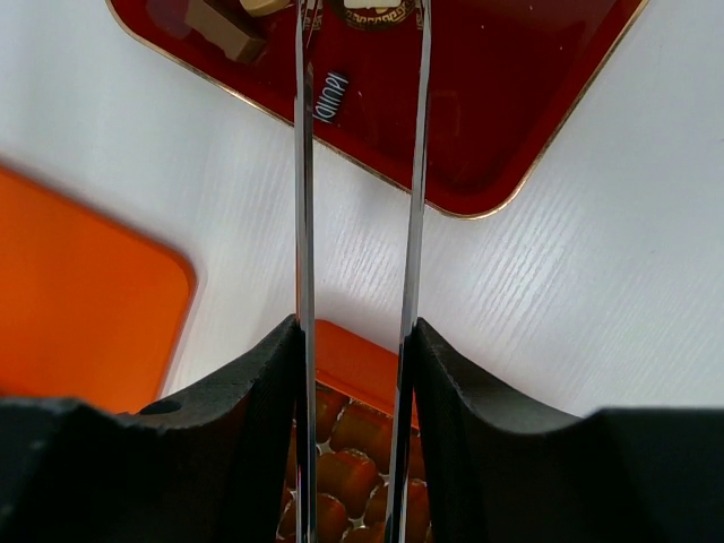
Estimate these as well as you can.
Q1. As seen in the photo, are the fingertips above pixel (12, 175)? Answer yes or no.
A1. no

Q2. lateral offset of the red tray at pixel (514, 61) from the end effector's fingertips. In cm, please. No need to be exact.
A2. 8 cm right

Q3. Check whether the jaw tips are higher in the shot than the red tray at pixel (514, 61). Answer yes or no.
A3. no

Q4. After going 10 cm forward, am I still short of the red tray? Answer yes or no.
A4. yes

